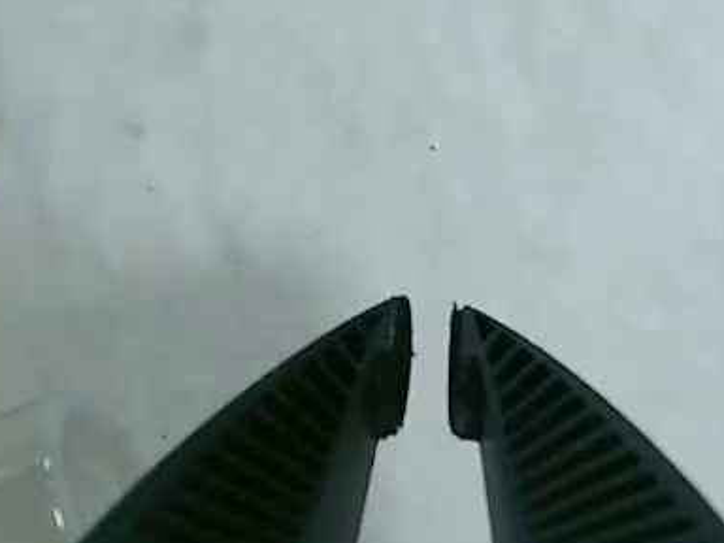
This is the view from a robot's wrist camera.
The nearer to the camera, of the point at (387, 46) and the point at (329, 462), is the point at (329, 462).
The camera sees the point at (525, 266) at a depth of 0.162m.
The estimated depth of the point at (4, 466) from the camera is 0.160m.
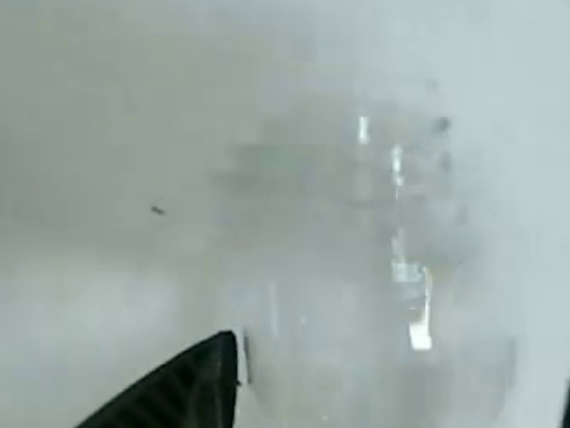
The camera sees the point at (162, 337) at a depth of 0.138m.
The estimated depth of the point at (512, 401) from the camera is 0.139m.
